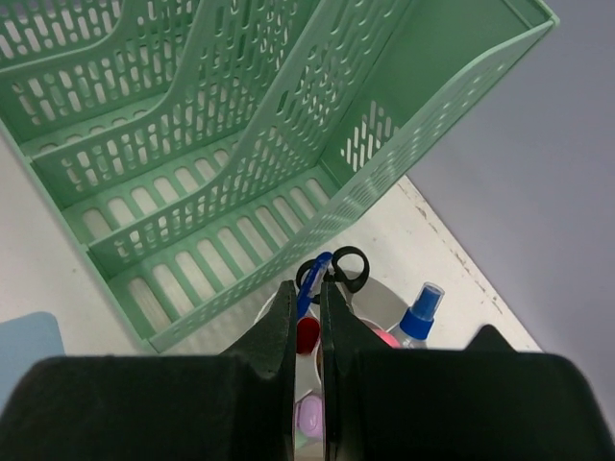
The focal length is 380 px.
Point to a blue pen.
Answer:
(314, 280)

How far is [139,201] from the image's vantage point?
37.1 centimetres

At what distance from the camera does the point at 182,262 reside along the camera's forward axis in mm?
361

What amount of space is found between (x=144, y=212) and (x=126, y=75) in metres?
0.135

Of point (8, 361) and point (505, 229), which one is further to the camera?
point (505, 229)

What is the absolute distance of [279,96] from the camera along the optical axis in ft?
0.826

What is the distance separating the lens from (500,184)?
0.391m

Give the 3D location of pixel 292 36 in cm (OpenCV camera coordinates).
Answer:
(-1.8, -17.7, 33.7)

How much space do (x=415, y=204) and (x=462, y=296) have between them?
0.124 m

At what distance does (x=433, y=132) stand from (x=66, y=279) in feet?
1.063

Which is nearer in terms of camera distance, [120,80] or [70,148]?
[70,148]

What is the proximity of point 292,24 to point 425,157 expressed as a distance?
0.218 m

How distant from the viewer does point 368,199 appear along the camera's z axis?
335 millimetres

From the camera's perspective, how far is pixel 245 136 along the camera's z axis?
0.272m

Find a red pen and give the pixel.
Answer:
(307, 337)

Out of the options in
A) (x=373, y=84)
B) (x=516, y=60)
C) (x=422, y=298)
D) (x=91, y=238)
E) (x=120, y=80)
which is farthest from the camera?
(x=120, y=80)

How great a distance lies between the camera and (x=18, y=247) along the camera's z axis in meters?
0.326

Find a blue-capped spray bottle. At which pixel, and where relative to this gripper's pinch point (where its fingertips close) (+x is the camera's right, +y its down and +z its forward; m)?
[419, 312], offset (0.083, 0.037, 0.135)

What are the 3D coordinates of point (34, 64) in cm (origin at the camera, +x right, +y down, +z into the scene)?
(-22.2, -13.4, 29.9)

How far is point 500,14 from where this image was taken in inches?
8.41
